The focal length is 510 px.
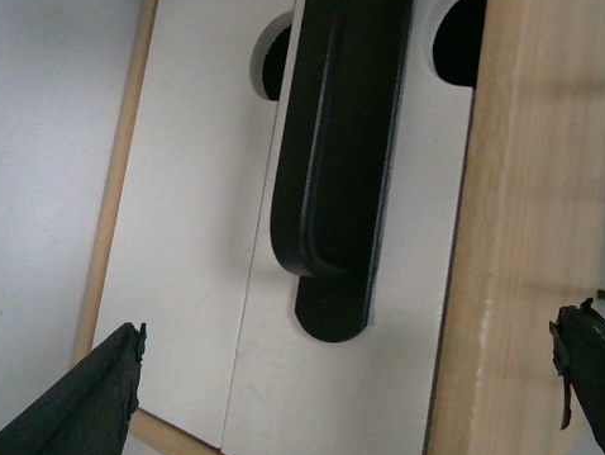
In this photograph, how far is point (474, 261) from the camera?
0.149 metres

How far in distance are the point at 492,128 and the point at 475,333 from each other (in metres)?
0.061

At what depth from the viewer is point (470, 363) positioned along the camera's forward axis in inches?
5.75

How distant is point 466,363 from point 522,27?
103 millimetres

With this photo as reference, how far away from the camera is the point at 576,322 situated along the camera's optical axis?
0.317ft

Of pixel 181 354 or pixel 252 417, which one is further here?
pixel 181 354

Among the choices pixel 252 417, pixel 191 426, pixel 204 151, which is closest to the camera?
pixel 252 417

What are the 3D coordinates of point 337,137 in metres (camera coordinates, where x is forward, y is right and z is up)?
(0.153, 0.010, 0.027)

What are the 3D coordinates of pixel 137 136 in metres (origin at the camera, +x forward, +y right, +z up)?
(0.276, -0.092, 0.051)

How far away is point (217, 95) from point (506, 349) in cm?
16.2

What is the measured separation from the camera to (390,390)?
15.8 centimetres

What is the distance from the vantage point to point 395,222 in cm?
16.5

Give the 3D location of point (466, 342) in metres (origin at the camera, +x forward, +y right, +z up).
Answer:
(0.147, 0.047, -0.033)

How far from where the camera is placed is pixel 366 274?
0.165 m

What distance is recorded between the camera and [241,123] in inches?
8.67

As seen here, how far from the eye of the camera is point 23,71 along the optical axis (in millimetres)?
248

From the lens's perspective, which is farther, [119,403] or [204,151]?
[204,151]

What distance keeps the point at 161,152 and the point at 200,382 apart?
0.117 metres

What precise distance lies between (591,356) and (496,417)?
0.081 m

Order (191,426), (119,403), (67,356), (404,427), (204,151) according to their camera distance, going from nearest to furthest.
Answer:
(119,403), (404,427), (191,426), (204,151), (67,356)

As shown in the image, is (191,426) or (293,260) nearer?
(293,260)

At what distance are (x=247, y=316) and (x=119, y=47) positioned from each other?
189 millimetres

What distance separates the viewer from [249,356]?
196mm
